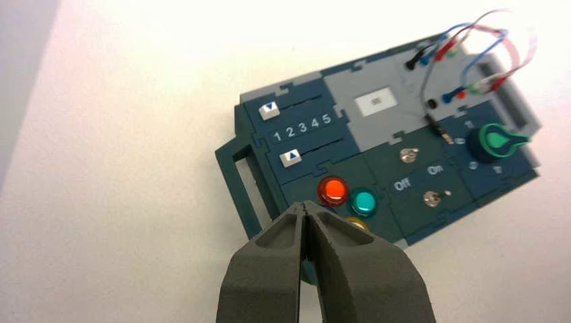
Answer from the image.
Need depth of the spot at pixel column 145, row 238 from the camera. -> I'd estimate 343 mm.
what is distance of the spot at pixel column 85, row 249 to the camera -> Its depth is about 330 mm.
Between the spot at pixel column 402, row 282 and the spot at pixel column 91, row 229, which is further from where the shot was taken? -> That's the spot at pixel column 91, row 229.
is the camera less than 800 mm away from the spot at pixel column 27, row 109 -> yes
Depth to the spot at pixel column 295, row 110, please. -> The camera is 321 mm from the spot at pixel column 295, row 110.
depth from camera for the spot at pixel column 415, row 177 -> 321 mm, roughly.
